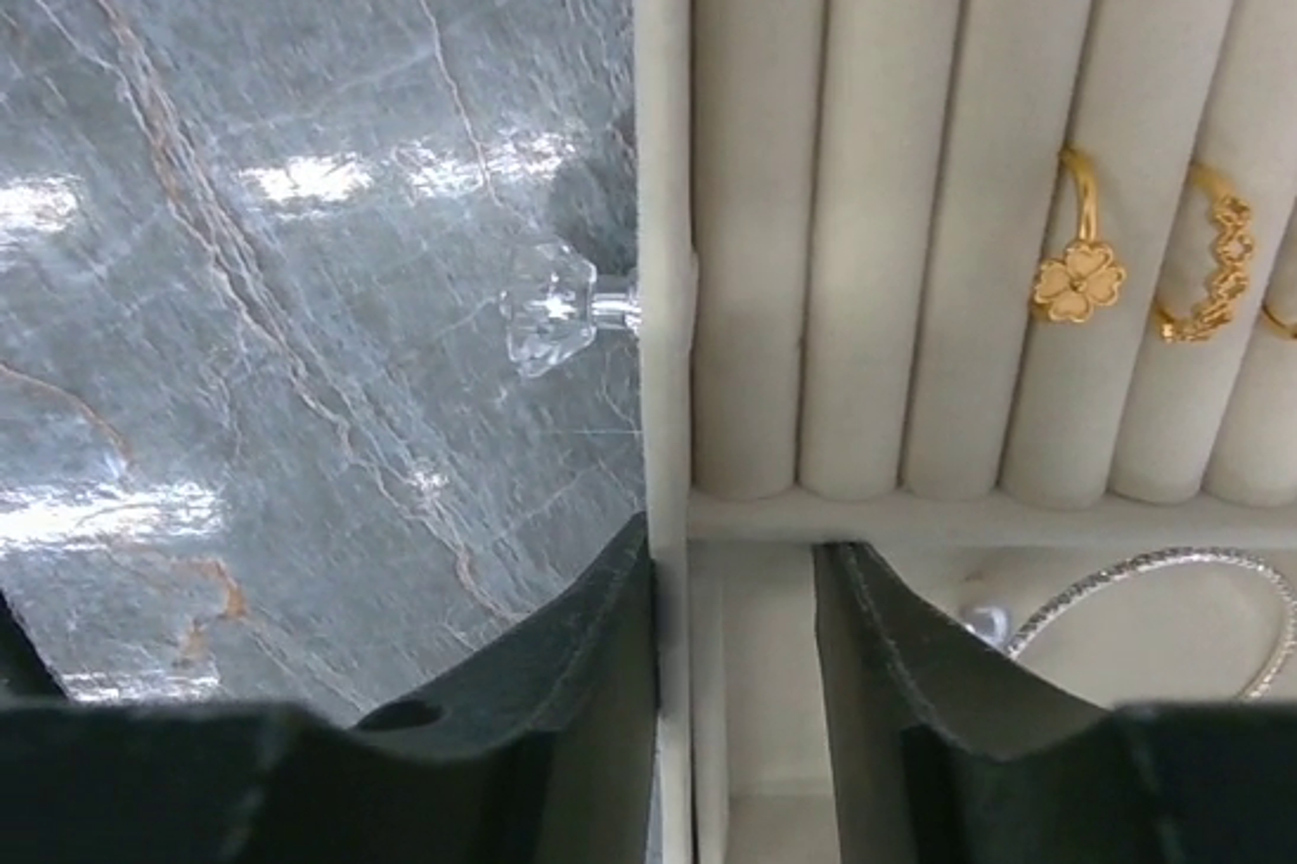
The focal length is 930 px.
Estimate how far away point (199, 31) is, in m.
0.115
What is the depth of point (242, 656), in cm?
16.9
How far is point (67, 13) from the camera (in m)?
0.114
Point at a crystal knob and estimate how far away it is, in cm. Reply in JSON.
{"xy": [559, 299], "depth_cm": 13.3}
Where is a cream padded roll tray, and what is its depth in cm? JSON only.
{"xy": [886, 20], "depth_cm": 10.1}
